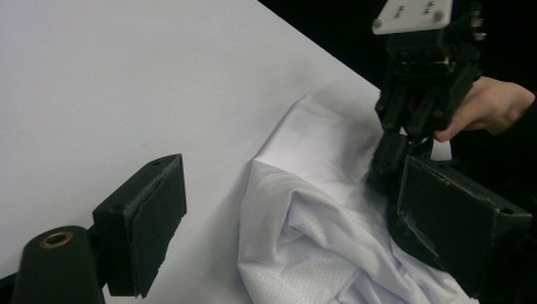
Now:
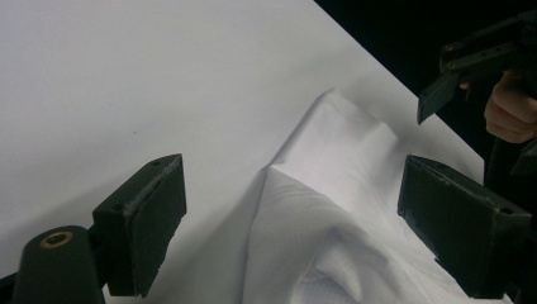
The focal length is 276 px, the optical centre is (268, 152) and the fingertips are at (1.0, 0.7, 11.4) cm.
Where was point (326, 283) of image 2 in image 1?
[303, 241]
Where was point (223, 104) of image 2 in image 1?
[212, 116]
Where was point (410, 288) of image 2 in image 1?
[361, 230]
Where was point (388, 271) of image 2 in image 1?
[341, 220]
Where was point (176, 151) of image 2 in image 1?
[176, 152]
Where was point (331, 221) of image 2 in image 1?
[294, 188]
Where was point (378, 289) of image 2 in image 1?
[337, 235]
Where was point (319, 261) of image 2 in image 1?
[290, 219]
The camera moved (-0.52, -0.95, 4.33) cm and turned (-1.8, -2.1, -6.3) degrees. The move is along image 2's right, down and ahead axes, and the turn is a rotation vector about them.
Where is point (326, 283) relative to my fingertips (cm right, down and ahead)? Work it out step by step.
Match in image 1: (303, 241)
Lens distortion: small
Corrected for the turn = (303, 241) rotated by (1.8, 2.1, 6.3) degrees = (303, 236)
Parallax in y = 236 - 283 = -47 px
Pixels from centre = 236 - 152 = 84 px
Depth = (focal length × move down - pixels from centre × move ahead) / parallax = (276 × (-0.95) - 84 × 4.33) / (-47) = (-262.2 - 363.72) / (-47) = -625.92 / (-47) = 13.3 cm
Right of the camera = (x - centre x) × depth / focal length = (326 - 268) × 13.3 / 276 = 2.8 cm
Down from the camera = (y - centre y) × depth / focal length = (283 - 152) × 13.3 / 276 = 6.3 cm
From the fingertips = (right, down, depth) - fingertips = (2.8, 6.3, 13.3) - (1.0, 0.7, 11.4) = (1.8, 5.6, 1.9) cm
Between the fingers? no
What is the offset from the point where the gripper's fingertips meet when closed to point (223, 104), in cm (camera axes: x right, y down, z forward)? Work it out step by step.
Match in image 1: (212, 116)
Lens distortion: small
Corrected for the turn = (212, 116) rotated by (1.8, 2.1, 6.3) degrees = (227, 102)
Parallax in x = 227 - 223 = 4 px, too small to triangulate
Depth ≈ 19.1 cm
Right of the camera = (x - centre x) × depth / focal length = (223 - 268) × 19.1 / 276 = -3.1 cm
Down from the camera = (y - centre y) × depth / focal length = (104 - 152) × 19.1 / 276 = -3.3 cm
From the fingertips = (right, down, depth) - fingertips = (-3.1, -3.3, 19.1) - (1.0, 0.7, 11.4) = (-4.1, -4.0, 7.7) cm
Between the fingers? no
